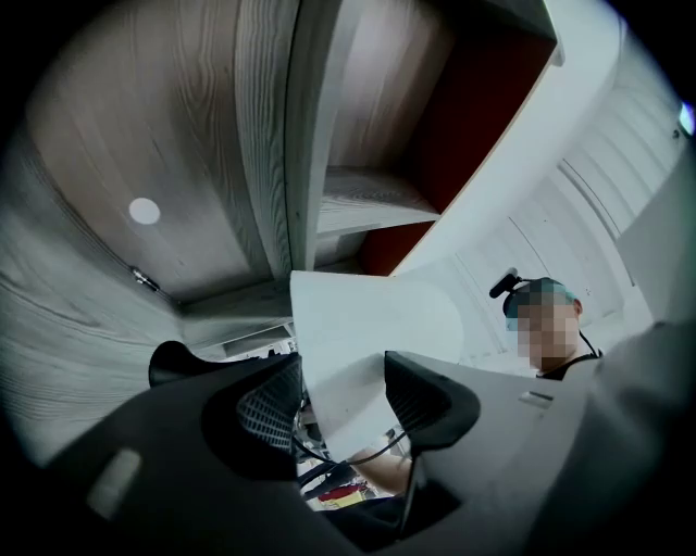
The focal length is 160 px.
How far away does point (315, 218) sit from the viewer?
0.459 feet

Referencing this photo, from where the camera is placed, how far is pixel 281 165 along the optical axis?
7.08 inches

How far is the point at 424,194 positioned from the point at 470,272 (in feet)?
4.612

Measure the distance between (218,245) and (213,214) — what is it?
0.251 feet

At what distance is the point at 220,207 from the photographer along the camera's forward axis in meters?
0.201

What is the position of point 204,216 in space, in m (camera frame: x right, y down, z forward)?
(-0.223, -0.093, 0.199)

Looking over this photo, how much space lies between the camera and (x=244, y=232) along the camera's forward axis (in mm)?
264

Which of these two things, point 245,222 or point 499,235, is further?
point 499,235

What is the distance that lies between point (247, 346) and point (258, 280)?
330mm

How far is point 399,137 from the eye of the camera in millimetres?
223

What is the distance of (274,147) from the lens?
0.156m

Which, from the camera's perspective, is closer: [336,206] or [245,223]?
[336,206]

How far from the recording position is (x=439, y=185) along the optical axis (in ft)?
0.712

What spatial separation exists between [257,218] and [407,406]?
29.9 cm

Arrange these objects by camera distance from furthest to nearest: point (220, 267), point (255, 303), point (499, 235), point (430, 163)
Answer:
point (499, 235)
point (255, 303)
point (220, 267)
point (430, 163)

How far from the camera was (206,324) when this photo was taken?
0.333 meters

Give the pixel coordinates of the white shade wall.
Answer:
(359, 331)

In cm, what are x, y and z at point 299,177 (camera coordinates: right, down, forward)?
(-4.4, -8.9, 13.2)
